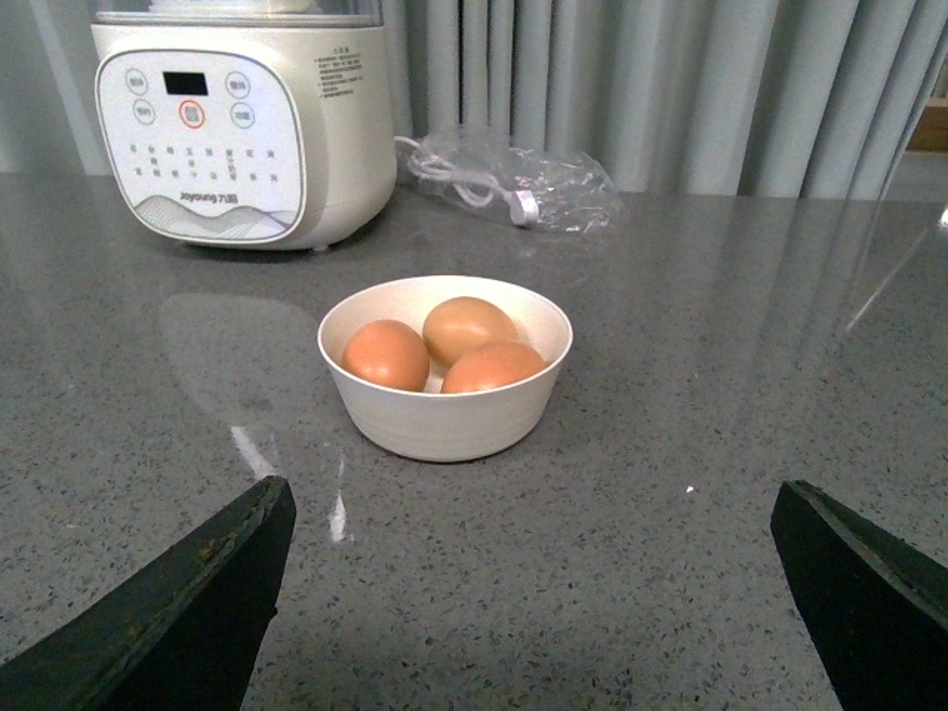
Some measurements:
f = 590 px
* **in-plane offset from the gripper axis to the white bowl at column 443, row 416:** 2.1 centimetres to the left, then 6.8 centimetres down
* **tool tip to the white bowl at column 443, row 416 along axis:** 11.9 centimetres
